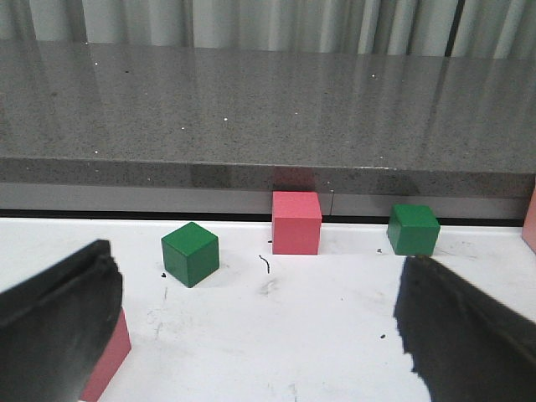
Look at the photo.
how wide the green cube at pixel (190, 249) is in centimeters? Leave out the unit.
7.4
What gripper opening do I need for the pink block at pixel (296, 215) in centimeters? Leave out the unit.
5.9
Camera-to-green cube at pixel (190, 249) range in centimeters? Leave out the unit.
46.0
